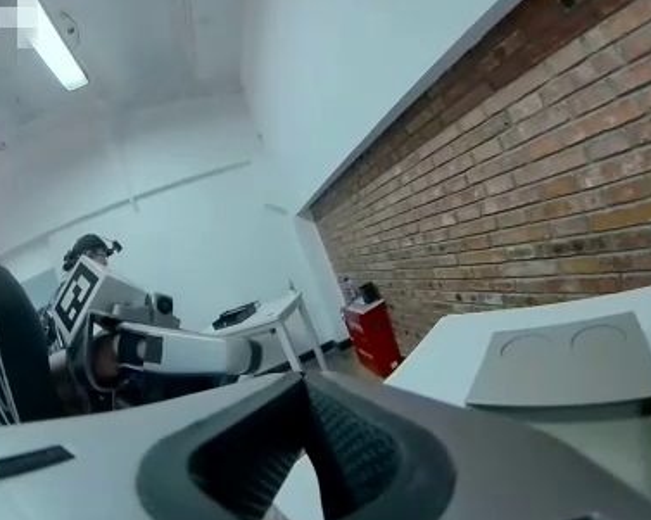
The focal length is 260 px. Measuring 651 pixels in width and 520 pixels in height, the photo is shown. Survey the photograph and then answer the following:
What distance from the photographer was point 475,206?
0.854 meters

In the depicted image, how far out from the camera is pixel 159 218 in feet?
6.611

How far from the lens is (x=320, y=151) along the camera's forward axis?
1440 mm

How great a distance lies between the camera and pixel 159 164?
6.672ft

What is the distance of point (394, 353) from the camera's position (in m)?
1.784

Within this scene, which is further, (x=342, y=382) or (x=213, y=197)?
(x=213, y=197)

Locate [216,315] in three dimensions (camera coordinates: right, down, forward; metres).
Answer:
(-0.938, 0.491, 2.148)

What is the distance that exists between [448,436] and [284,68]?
185.9 cm

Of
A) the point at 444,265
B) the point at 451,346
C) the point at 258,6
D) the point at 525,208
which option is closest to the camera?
the point at 451,346

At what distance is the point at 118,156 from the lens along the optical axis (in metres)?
1.905

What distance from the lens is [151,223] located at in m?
1.988

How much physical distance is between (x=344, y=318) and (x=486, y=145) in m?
1.582

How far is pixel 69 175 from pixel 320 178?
2382 mm

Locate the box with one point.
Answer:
(567, 368)

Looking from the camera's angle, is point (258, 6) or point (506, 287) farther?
point (258, 6)

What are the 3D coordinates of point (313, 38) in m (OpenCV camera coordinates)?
(-0.047, -1.067, 1.012)

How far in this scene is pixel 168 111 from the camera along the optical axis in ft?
6.804

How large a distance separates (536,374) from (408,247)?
106.1 centimetres
